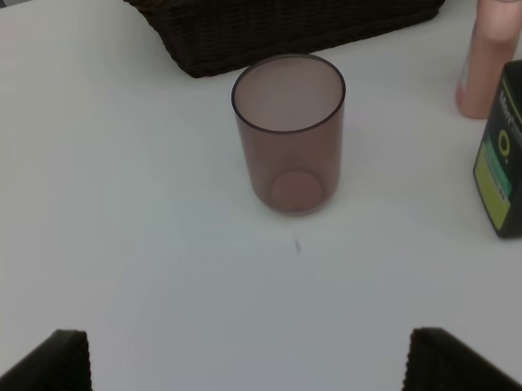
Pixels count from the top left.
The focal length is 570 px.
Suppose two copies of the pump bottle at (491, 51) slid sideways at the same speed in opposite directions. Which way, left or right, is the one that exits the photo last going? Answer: left
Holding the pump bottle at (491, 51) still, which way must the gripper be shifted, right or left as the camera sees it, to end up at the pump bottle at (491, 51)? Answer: right
